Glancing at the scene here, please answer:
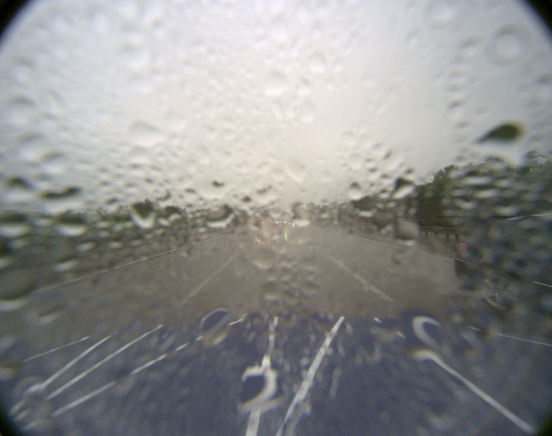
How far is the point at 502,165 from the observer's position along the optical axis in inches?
1078

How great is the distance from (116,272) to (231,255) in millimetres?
4117

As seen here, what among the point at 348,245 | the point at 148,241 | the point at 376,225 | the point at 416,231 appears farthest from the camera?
the point at 376,225

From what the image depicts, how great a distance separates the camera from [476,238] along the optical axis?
10.9ft

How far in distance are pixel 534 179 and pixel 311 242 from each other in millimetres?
29292

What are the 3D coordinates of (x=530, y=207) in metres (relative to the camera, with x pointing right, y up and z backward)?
(28.26, 1.37, -21.60)

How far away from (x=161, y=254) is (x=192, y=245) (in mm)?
3302

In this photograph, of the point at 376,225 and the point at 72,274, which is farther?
the point at 376,225

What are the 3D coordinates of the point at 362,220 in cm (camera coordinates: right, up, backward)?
(850, -3, -1937)

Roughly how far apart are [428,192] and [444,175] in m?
4.28

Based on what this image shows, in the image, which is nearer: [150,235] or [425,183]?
[150,235]

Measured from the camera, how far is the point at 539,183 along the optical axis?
20.4 meters

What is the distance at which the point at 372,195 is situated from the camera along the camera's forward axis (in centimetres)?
6345

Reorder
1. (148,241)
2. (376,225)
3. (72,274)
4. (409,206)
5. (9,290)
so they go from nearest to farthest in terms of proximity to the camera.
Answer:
1. (9,290)
2. (72,274)
3. (148,241)
4. (376,225)
5. (409,206)

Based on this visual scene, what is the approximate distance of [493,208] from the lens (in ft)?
83.2

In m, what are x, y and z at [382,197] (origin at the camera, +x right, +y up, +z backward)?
(32.39, 7.11, -59.49)

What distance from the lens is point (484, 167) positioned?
1186 inches

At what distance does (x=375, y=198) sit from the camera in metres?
59.6

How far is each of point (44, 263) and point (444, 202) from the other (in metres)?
45.7

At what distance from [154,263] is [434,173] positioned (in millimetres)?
45028

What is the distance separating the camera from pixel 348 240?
11928 millimetres

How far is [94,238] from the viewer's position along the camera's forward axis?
1030cm

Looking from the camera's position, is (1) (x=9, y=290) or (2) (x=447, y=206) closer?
(1) (x=9, y=290)
